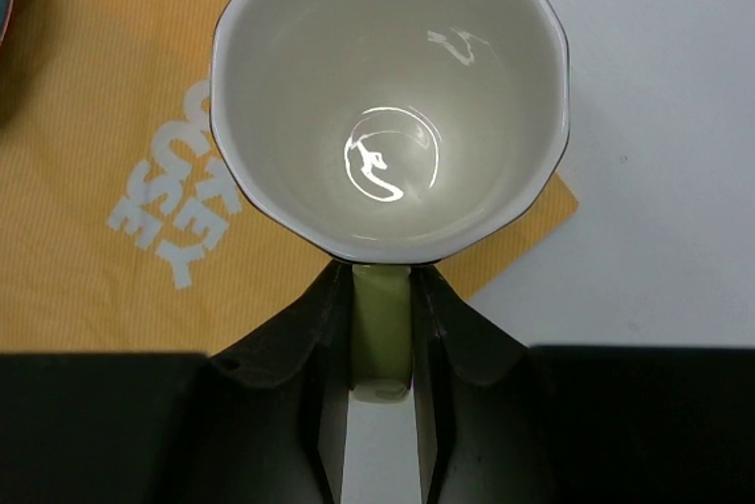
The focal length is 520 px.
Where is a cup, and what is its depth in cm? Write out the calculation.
Pixel: (390, 77)
Opposite edges: (268, 214), (566, 41)
Size in the image = √((566 - 268)² + (214 - 41)²) = 345 px
Actual size ≈ 7.9 cm
Depth = focal length × actual size / size in the image = 520 × 7.9 / 345 = 11.9 cm
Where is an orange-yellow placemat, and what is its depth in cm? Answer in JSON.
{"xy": [113, 236], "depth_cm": 25.0}
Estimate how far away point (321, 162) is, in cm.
12.7
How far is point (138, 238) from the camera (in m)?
0.250
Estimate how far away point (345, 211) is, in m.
0.124
